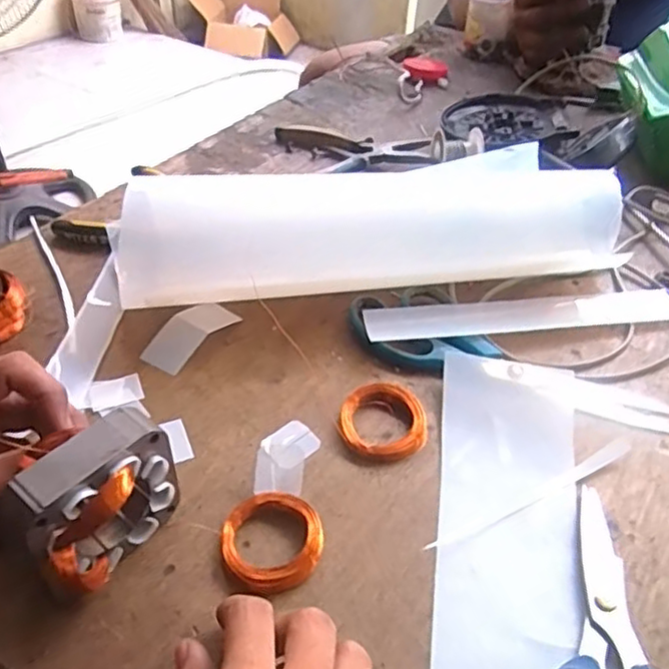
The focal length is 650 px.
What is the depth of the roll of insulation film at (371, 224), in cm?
51.3
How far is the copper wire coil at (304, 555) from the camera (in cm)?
35.6
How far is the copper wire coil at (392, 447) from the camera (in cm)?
42.1
